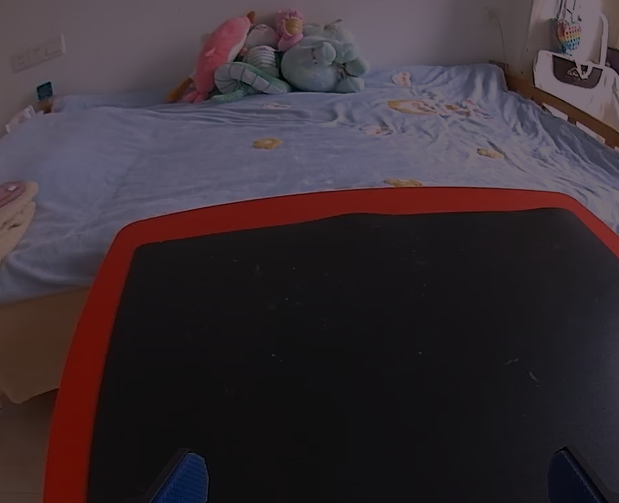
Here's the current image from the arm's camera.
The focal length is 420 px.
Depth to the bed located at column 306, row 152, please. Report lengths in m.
0.891
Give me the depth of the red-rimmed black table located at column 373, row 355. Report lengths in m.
0.346
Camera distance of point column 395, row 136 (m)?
0.986
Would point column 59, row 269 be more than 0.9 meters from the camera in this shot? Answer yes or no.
no
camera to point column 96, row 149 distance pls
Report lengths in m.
0.977
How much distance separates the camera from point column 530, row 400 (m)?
0.293
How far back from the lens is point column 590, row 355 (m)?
0.328
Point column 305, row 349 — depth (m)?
0.355
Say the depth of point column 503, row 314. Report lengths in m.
0.381
